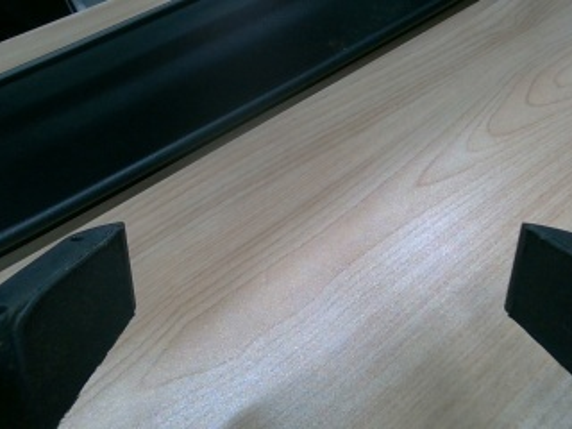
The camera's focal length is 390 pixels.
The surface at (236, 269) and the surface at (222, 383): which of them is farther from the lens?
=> The surface at (236, 269).
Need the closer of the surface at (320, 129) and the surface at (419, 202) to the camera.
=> Looks like the surface at (419, 202).
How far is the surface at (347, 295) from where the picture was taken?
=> Approximately 0.148 m.
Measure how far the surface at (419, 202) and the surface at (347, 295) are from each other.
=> About 0.058 m apart.
